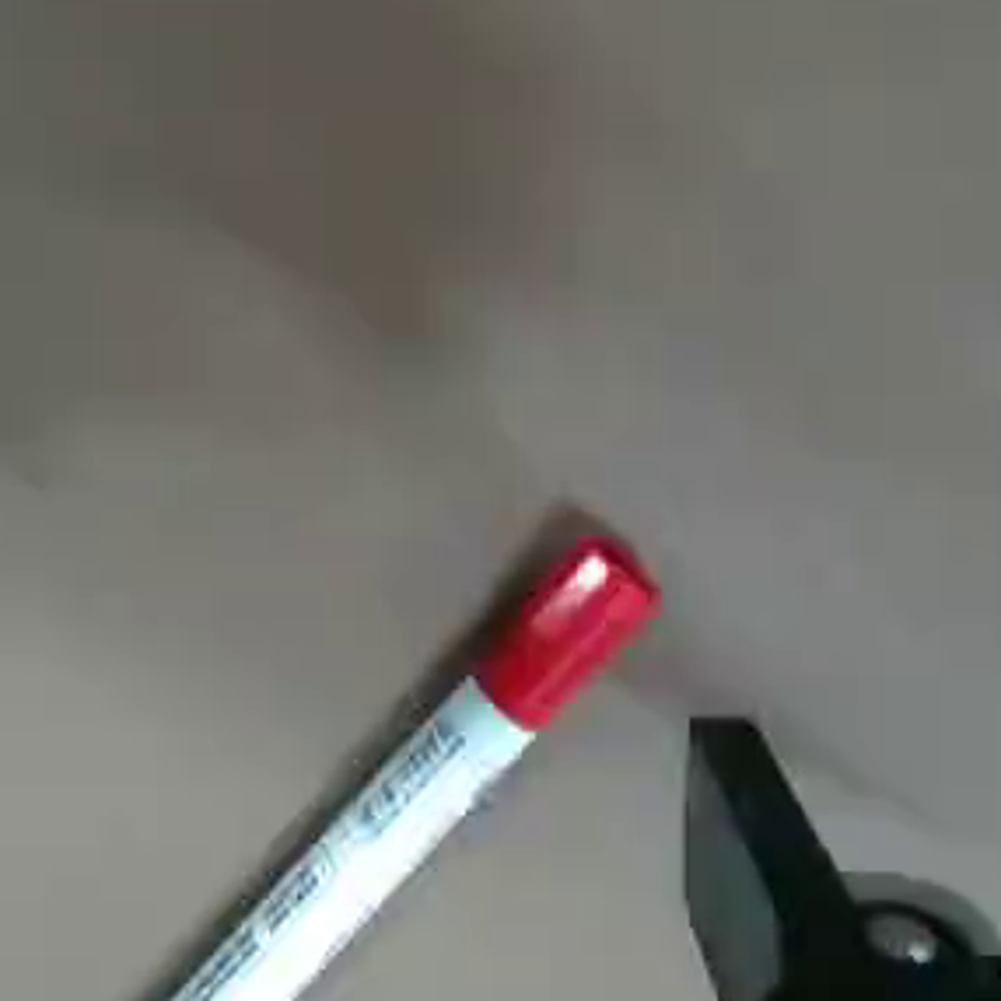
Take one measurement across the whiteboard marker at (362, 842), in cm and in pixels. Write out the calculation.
Physical span ≈ 1.6 cm
Opposite edges: (333, 816), (403, 880)
Span in pixels = √((403 − 333)² + (880 − 816)²) = 95 px
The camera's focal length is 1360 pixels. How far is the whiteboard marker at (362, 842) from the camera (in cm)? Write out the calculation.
Distance from the camera = focal length × physical span ÷ span in pixels = 1360 × 1.6 ÷ 95 = 22.9 cm
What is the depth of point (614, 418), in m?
0.221
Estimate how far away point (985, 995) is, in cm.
9.2
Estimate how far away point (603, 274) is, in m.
0.215
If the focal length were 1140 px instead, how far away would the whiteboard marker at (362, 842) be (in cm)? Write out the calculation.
Distance from the camera = focal length × physical span ÷ span in pixels = 1140 × 1.6 ÷ 95 = 19.2 cm
